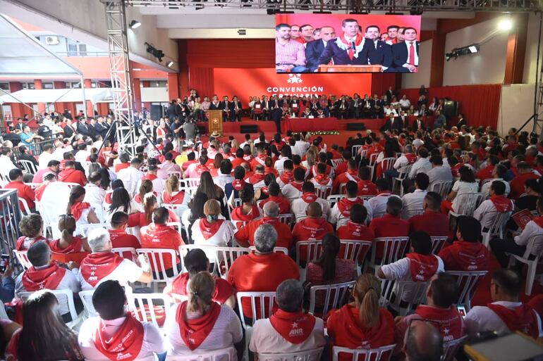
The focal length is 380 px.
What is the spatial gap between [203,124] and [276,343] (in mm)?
13059

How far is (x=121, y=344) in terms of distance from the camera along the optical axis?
194 centimetres

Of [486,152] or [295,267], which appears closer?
[295,267]

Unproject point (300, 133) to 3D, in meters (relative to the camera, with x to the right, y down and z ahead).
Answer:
(0.90, -1.49, 11.91)

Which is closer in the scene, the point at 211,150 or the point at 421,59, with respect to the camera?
the point at 211,150

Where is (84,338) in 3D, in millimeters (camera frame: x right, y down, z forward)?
(-975, 825, 1976)

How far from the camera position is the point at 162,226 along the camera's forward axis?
11.3 feet

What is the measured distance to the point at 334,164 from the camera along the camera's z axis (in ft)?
24.9

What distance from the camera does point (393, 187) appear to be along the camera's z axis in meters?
7.34

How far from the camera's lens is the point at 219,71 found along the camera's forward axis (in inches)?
715

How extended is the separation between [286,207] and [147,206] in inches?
62.3

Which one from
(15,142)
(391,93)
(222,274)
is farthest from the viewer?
(391,93)

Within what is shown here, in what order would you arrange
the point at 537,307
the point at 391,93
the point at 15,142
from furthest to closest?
the point at 391,93 → the point at 15,142 → the point at 537,307

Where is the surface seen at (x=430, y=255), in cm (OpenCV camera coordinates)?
(122, 58, 291)

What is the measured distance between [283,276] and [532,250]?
265 cm

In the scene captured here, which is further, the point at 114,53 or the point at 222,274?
the point at 114,53

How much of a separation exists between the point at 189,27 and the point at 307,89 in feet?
21.7

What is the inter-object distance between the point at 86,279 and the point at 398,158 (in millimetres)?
5888

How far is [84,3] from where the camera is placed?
7.77m

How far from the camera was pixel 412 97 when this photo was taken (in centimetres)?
1733

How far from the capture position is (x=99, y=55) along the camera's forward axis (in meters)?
22.6

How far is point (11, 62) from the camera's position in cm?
886

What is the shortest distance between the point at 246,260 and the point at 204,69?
1589 cm
